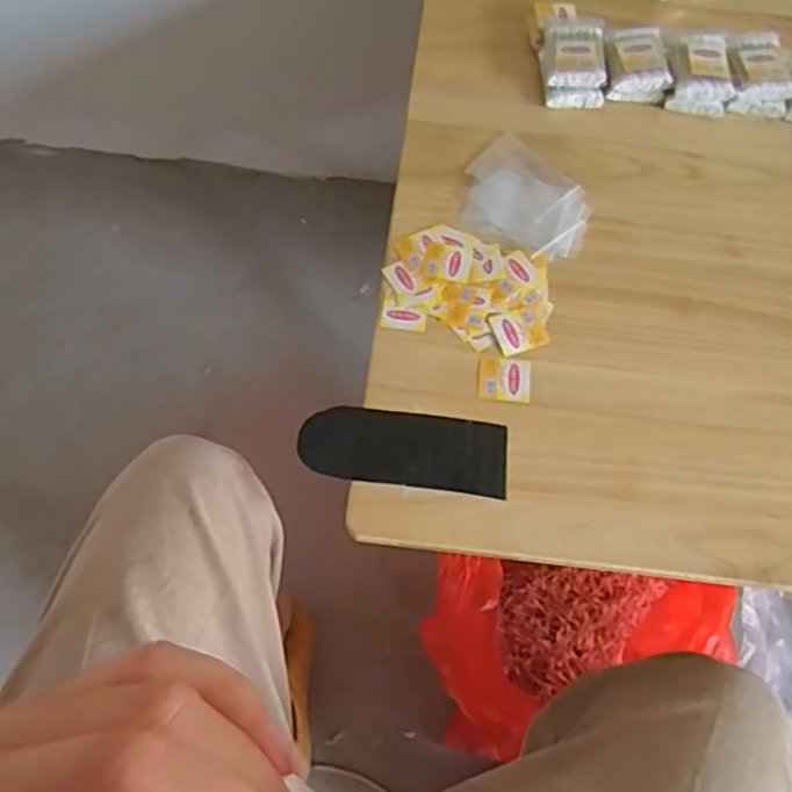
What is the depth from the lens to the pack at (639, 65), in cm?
71.6
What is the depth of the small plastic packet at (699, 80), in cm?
71.0
